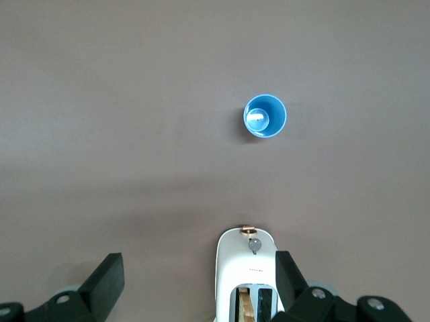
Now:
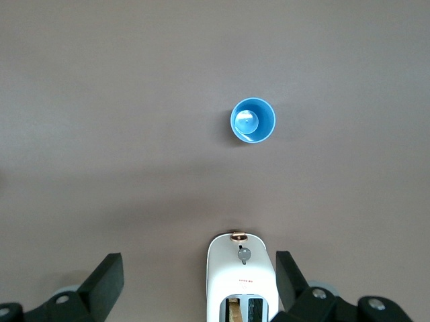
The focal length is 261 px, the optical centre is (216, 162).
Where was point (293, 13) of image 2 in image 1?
[303, 18]
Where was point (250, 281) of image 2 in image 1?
[261, 270]
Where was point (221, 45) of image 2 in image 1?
[234, 47]
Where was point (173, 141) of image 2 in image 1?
[186, 136]
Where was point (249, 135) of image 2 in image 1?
[260, 131]
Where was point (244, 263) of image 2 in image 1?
[254, 253]
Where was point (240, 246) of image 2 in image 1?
[250, 239]
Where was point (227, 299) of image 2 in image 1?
[237, 288]
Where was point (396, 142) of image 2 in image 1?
[402, 142]
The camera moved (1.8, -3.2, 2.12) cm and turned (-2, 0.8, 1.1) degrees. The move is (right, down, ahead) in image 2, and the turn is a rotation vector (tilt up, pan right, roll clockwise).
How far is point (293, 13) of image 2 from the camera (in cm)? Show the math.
Match in image 1: (303, 18)
Lens distortion: small
Without the rotation = (303, 18) rotated by (2, -0.8, -1.1) degrees = (298, 5)
Parallax in y = 5 − 13 = -8 px, too small to triangulate
Depth by eye ≈ 55.3 cm
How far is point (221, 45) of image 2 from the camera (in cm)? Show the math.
Match in image 1: (234, 47)
Lens distortion: small
Without the rotation = (234, 47) rotated by (2, -0.8, -1.1) degrees = (228, 36)
Parallax in y = 36 − 45 = -9 px, too small to triangulate
Depth by eye ≈ 56.3 cm
